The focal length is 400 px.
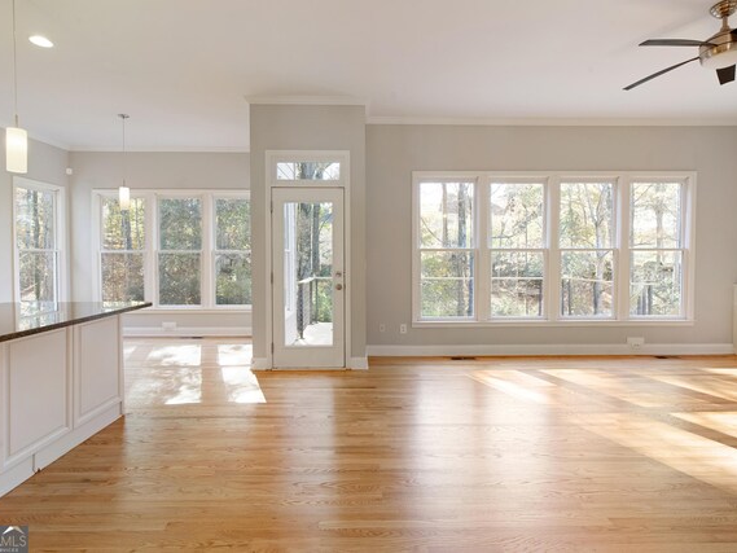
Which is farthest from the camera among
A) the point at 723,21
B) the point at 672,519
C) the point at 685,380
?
the point at 685,380

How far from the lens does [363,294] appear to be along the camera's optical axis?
14.8 feet

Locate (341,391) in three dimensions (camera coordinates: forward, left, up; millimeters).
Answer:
(3808, 259, -1088)

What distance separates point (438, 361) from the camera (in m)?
4.91

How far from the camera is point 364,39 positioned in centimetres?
326

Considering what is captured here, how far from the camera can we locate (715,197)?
526 centimetres

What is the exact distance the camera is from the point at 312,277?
4534mm

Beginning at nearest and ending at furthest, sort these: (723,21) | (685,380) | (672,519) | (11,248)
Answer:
(672,519), (723,21), (685,380), (11,248)

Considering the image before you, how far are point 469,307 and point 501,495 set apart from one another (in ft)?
10.9

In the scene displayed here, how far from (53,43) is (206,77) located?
119cm

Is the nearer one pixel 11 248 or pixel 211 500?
pixel 211 500

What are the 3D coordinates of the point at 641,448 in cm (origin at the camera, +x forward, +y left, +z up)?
(268, -178, -113)

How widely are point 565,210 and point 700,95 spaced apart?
1741 millimetres

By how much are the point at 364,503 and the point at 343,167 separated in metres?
3.37

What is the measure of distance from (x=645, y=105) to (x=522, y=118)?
133cm

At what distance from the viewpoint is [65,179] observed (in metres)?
6.22

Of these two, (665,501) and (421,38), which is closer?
(665,501)

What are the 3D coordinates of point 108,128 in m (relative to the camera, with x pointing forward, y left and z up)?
(5.44, 3.56, 2.02)

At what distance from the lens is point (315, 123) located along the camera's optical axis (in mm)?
4438

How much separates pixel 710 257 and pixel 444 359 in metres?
3.68

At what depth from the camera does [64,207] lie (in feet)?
20.3

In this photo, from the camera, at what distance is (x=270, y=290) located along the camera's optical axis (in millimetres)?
4446

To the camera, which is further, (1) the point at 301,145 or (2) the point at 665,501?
(1) the point at 301,145
